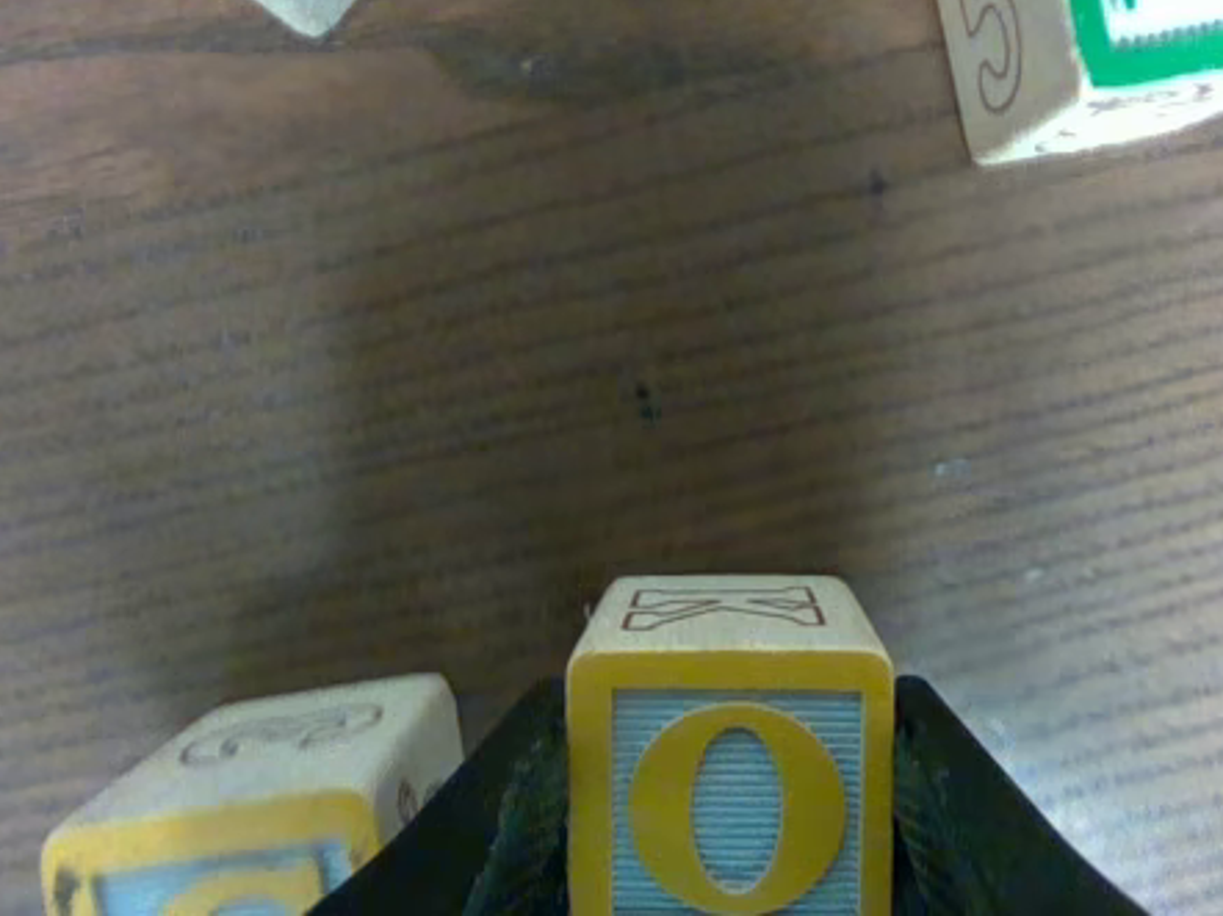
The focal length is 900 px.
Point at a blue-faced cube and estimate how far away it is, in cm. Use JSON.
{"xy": [734, 679], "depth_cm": 8.0}
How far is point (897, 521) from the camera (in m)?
0.112
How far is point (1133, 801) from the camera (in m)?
0.116
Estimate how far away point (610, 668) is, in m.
0.081
